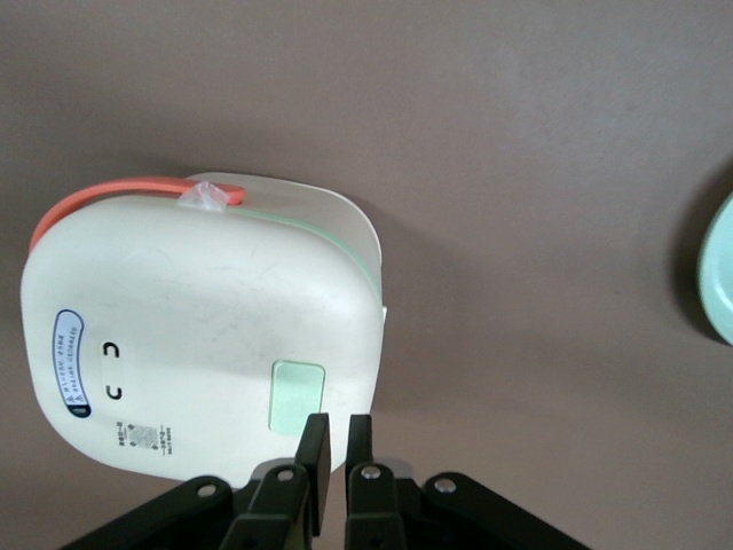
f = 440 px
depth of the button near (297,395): 220 mm
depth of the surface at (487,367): 417 mm
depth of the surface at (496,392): 426 mm
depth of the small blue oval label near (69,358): 218 mm
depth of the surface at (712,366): 405 mm
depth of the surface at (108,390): 224 mm
